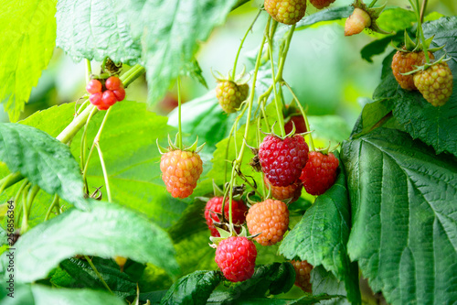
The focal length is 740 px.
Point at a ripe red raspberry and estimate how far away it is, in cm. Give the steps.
Location: (282, 158)
Edges: (271, 184), (295, 135)
Size in the image = √((295 - 271)² + (184 - 135)²) = 55 px
Actual size ≈ 2.3 cm
Depth = focal length × actual size / size in the image = 740 × 2.3 / 55 = 30.9 cm
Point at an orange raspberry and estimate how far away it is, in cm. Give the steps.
Location: (181, 171)
Edges: (180, 197), (181, 150)
Size in the image = √((181 - 180)² + (197 - 150)²) = 47 px
Actual size ≈ 2.0 cm
Depth = focal length × actual size / size in the image = 740 × 2.0 / 47 = 31.5 cm
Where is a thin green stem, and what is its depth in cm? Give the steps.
Location: (275, 91)
Edges: (275, 21), (282, 136)
Size in the image = √((282 - 275)² + (136 - 21)²) = 115 px
Actual size ≈ 4.9 cm
Depth = focal length × actual size / size in the image = 740 × 4.9 / 115 = 31.5 cm
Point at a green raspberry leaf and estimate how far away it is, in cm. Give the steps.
Location: (91, 241)
Edges: (2, 257), (166, 234)
Size in the image = √((166 - 2)² + (257 - 234)²) = 166 px
Actual size ≈ 5.8 cm
Depth = focal length × actual size / size in the image = 740 × 5.8 / 166 = 25.9 cm
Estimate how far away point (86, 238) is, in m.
0.257
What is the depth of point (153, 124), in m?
0.404
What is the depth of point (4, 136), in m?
0.282
